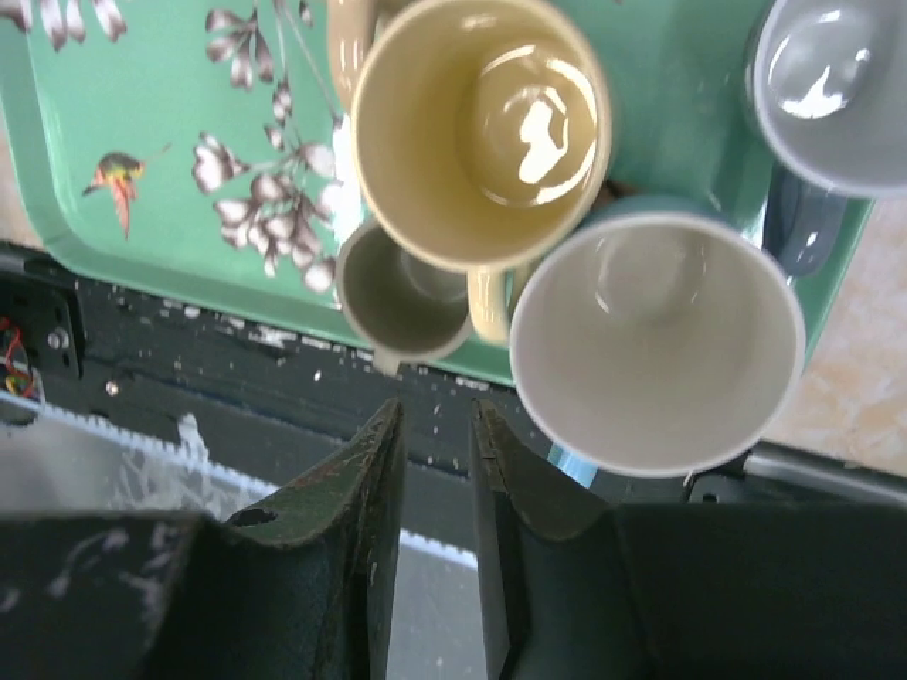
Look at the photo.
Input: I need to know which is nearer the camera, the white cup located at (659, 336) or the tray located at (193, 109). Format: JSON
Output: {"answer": "white cup"}
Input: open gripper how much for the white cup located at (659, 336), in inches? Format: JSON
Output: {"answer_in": 3.2}
